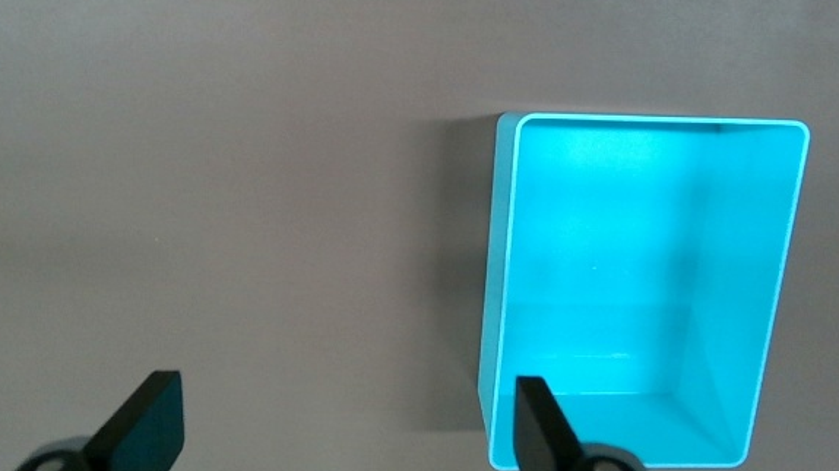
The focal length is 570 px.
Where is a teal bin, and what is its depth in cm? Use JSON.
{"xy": [639, 239], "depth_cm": 57.1}
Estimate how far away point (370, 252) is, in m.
0.557
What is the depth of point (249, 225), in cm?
54.4
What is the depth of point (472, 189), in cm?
54.9
